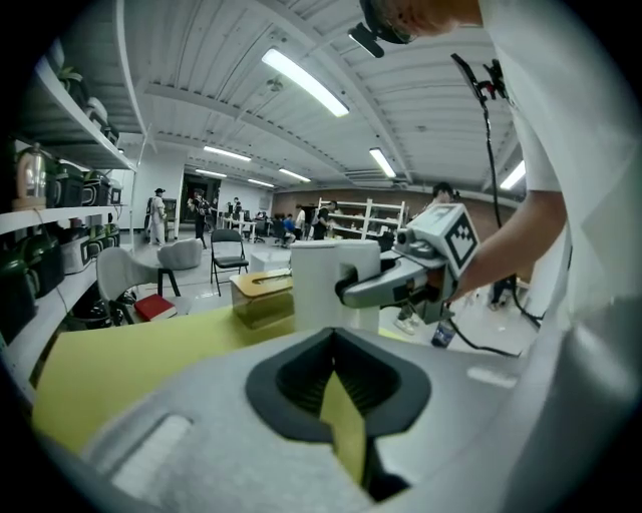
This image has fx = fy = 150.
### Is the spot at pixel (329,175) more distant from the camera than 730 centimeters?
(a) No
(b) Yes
a

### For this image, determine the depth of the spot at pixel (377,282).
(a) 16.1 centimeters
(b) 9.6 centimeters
a

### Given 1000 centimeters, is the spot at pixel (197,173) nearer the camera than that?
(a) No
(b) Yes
b

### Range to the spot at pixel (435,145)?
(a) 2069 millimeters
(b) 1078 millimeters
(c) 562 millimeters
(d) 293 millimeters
a

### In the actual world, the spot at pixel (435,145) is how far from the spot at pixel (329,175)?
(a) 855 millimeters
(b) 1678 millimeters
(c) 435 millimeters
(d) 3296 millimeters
d

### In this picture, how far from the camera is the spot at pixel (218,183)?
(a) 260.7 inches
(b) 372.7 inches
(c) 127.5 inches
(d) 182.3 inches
d

